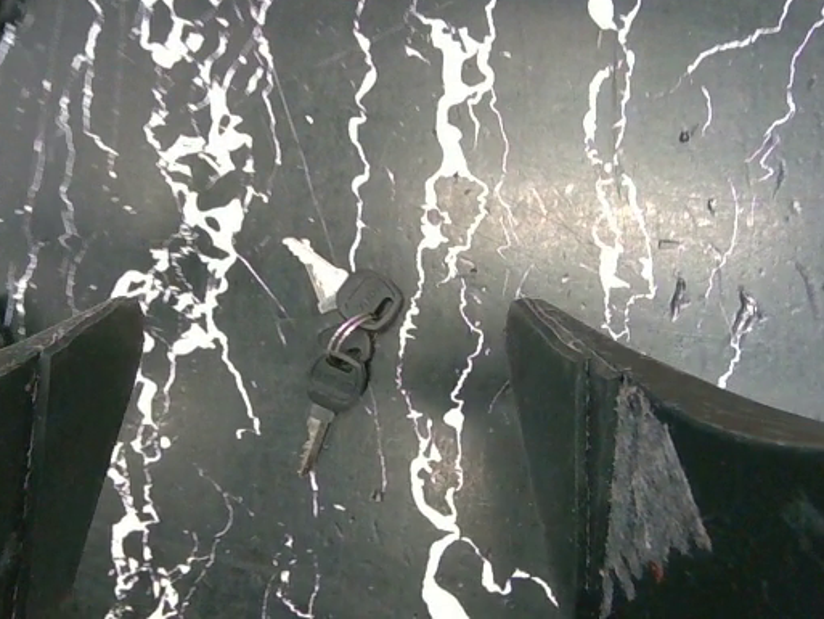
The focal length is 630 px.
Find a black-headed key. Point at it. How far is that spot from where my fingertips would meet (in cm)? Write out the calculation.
Where the fingertips would meet: at (321, 310), depth ≈ 14.9 cm
Black-headed key: at (371, 296), depth ≈ 24.3 cm
Ahead = object depth − fingertip depth = 24.3 − 14.9 = 9.4 cm
Right of the fingertips ≈ 1.4 cm
Down from the fingertips ≈ 0.5 cm
Distance = √(ahead² + right² + down²) = √(9.4² + 1.4² + 0.5²) = 9.5 cm
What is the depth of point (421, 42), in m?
0.251
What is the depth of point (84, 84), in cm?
29.2
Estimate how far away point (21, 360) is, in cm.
9.9
